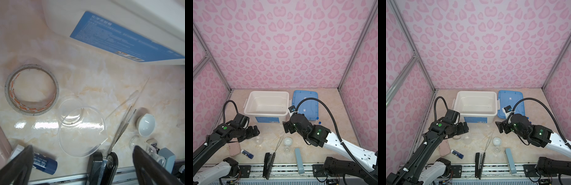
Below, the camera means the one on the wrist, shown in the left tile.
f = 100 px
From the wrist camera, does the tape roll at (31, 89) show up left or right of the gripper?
Left
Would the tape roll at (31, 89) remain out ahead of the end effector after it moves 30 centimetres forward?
No
